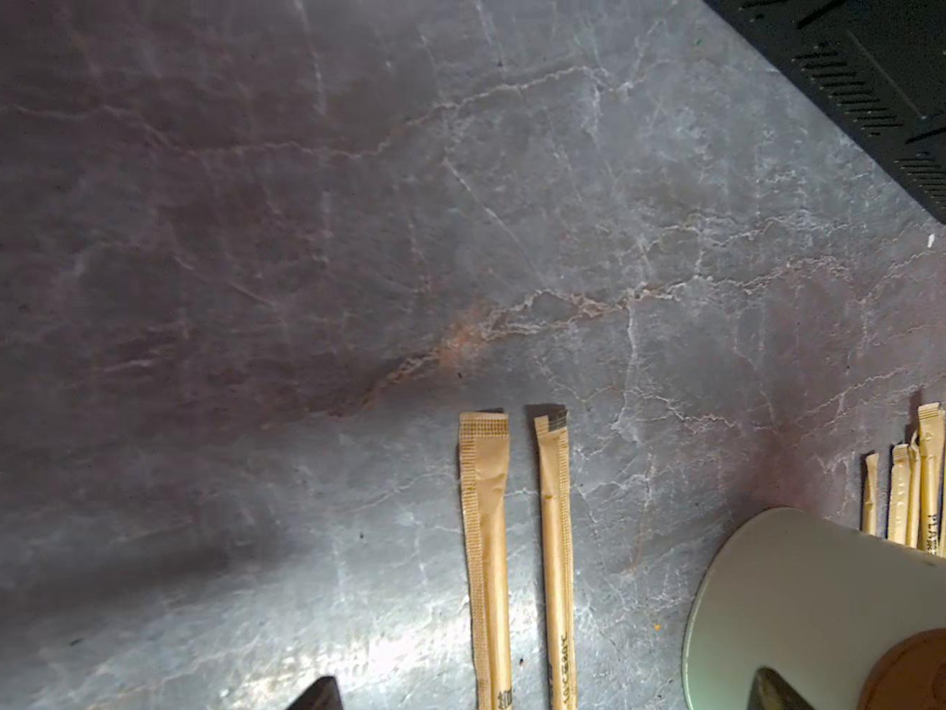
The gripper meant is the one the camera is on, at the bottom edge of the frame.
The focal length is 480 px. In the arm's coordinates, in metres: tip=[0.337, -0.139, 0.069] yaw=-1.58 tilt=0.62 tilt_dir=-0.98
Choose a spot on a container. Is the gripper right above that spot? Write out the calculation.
Container: pixel (866, 592)
Spot straight below the gripper: (449, 581)
Offset right in the image: about 0.126 m
Offset up in the image: about -0.012 m
Image right, in the arm's axes = (cos(yaw), sin(yaw)) = (cos(-1.58), sin(-1.58)) = (-0.009, -1.000)
Image up, in the arm's axes = (-sin(yaw), cos(yaw)) = (1.000, -0.009)
Move = offset right * image right + offset up * image up = 0.126 * (-0.009, -1.000) + (-0.012) * (1.000, -0.009) = (-0.013, -0.126) m
New position = tip + move = (0.337, -0.139) + (-0.013, -0.126) = (0.324, -0.265) m
Length of the move = sqrt((-0.013)^2 + (-0.126)^2) = 0.127 m
Lined up (within 0.02 m)? 0.127 >= 0.02, so no
